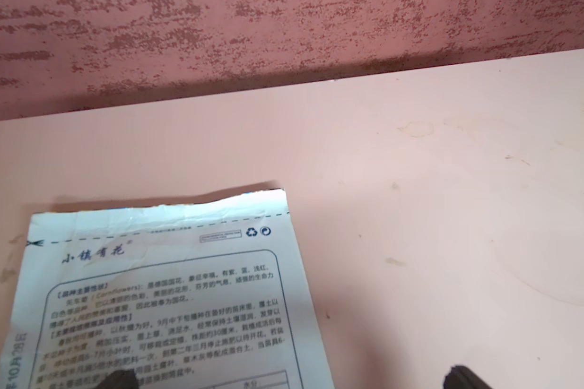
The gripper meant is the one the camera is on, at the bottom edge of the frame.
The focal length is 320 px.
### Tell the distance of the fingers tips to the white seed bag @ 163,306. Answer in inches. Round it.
2 in.

